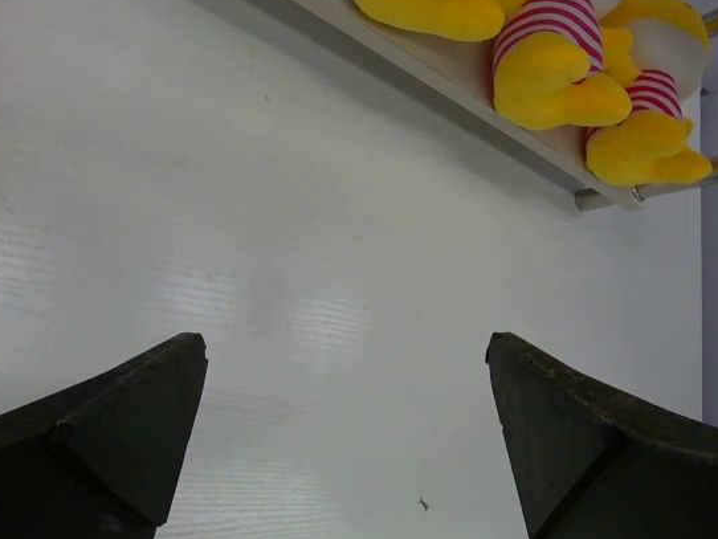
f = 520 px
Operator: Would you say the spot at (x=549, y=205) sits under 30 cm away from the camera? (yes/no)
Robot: no
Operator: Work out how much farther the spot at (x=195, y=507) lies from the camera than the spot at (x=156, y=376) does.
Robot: 17.9 cm
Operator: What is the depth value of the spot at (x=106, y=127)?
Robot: 29.1 cm
